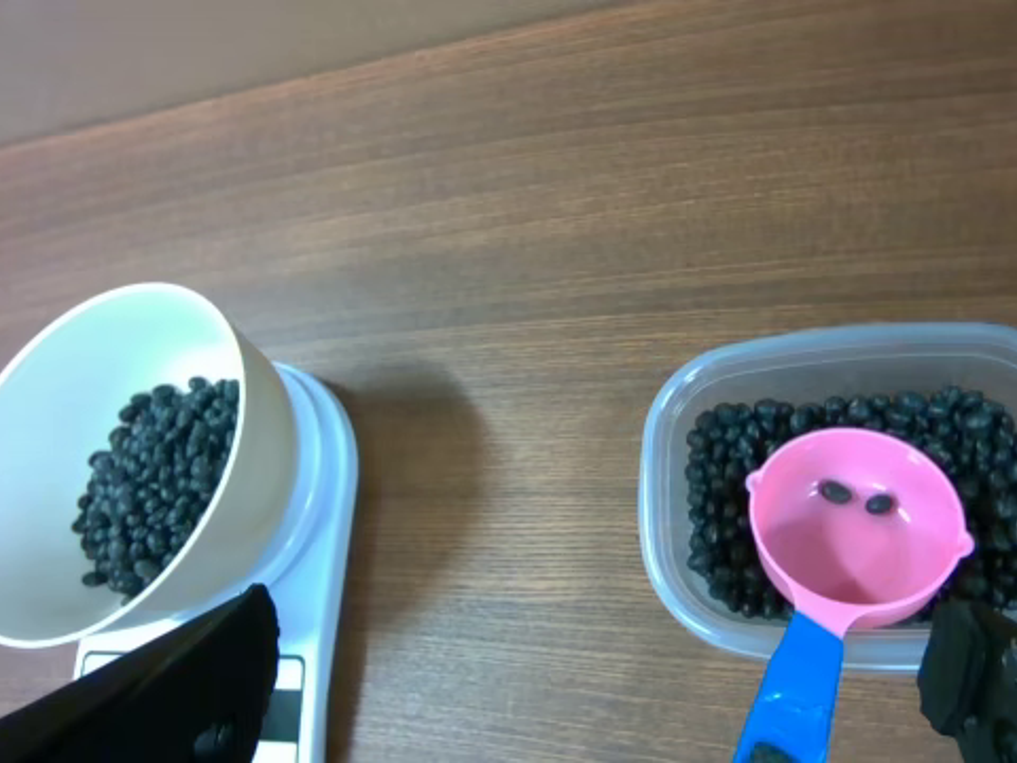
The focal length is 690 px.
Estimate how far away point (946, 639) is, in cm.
9.4
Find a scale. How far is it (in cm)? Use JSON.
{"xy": [301, 569], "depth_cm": 34.5}
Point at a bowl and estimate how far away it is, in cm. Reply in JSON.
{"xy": [145, 338], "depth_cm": 35.8}
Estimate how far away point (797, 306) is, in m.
0.351
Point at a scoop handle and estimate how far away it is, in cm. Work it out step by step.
Pixel: (791, 717)
Edge pixels: (762, 686), (830, 709)
Size in the image = √((830 − 762)² + (709 − 686)²) = 72 px
Real size ≈ 2.1 cm
Depth = focal length × real size / size in the image = 690 × 2.1 / 72 = 20.1 cm
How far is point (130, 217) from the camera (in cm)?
52.1
